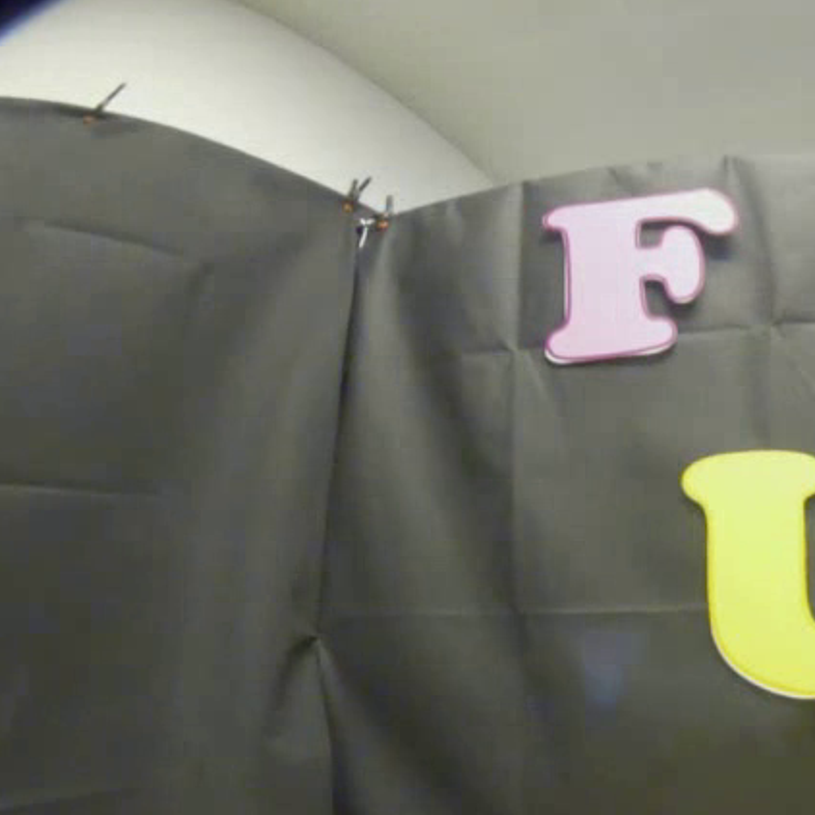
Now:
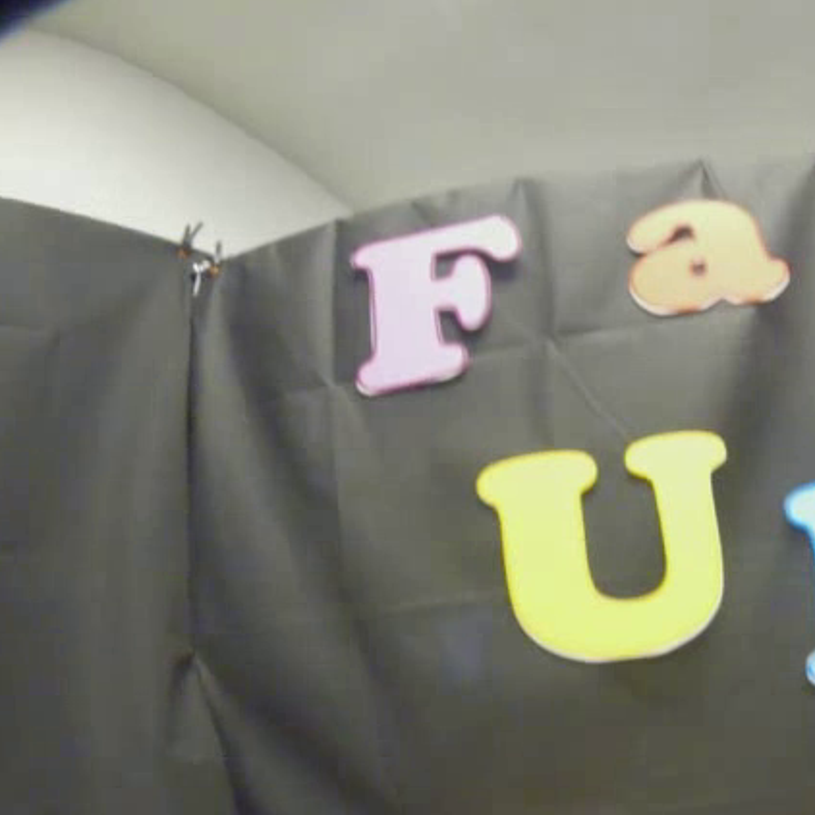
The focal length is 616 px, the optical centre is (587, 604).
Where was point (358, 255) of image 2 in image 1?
[551, 217]
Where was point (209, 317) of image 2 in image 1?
[376, 270]
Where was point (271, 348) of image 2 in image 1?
[446, 306]
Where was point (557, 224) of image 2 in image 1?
[773, 206]
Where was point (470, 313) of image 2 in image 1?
[680, 287]
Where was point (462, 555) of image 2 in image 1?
[651, 557]
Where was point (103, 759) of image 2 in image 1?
[183, 743]
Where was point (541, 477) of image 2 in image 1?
[759, 478]
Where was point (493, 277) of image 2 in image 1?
[707, 251]
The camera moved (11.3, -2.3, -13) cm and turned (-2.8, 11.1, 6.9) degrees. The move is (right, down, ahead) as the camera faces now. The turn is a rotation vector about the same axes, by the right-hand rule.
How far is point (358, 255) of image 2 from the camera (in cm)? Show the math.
Match in image 1: (551, 217)
Lens distortion: too large to triangulate
Estimated depth ≈ 86.3 cm
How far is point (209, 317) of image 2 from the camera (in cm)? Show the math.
Match in image 1: (376, 270)
Lens distortion: too large to triangulate
Estimated depth ≈ 90.4 cm
